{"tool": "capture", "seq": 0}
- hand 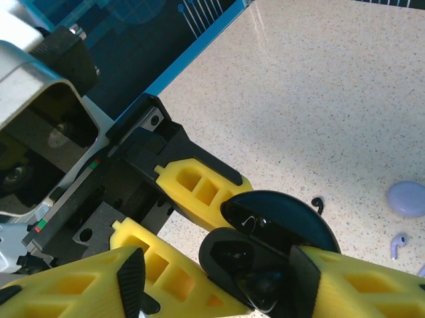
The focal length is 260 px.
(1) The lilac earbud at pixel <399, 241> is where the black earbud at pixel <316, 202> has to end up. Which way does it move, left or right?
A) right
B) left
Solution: A
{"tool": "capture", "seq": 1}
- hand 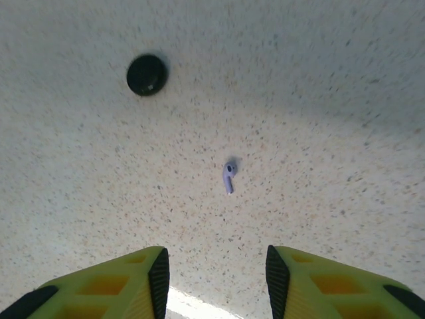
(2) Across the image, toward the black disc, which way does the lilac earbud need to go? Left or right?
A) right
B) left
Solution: B
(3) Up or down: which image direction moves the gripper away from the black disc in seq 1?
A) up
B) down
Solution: B
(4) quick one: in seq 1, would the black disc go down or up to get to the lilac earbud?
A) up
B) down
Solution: B
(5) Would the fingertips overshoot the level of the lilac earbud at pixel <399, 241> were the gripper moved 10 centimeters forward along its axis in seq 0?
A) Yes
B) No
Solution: B
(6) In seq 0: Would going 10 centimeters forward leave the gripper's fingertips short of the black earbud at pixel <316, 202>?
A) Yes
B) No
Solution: A
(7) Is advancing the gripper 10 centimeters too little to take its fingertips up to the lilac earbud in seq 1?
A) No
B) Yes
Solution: B
